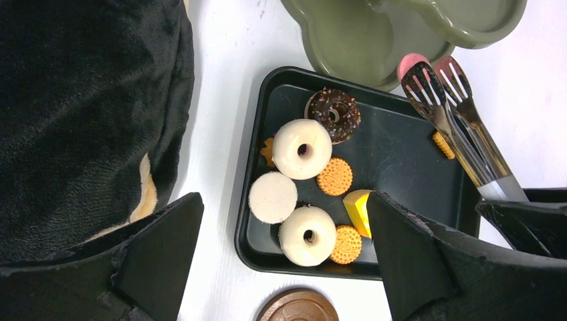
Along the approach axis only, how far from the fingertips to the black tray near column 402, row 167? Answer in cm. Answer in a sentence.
Depth-wise, along the approach, the black tray lies in front of the fingers by 17.0 cm.
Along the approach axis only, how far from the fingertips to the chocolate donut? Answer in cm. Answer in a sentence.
For the fingertips to be even with the chocolate donut, the arm must advance 19.9 cm.
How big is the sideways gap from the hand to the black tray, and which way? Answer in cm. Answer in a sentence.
The horizontal offset in the image from the tool tip to the black tray is 16.5 cm to the right.
